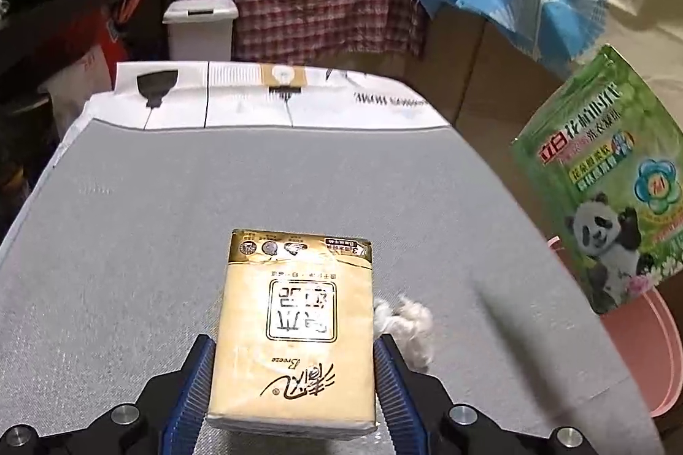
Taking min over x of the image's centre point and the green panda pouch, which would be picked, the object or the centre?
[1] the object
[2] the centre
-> 2
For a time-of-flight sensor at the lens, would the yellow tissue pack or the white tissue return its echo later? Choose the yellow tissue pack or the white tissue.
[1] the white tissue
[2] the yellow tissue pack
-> 1
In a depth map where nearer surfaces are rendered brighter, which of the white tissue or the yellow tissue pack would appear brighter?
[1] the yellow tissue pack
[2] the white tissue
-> 1
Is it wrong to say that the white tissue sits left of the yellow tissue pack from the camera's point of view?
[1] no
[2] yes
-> 2
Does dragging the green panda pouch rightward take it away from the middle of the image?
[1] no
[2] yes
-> 2
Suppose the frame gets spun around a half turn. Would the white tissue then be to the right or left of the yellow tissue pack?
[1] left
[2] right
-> 1
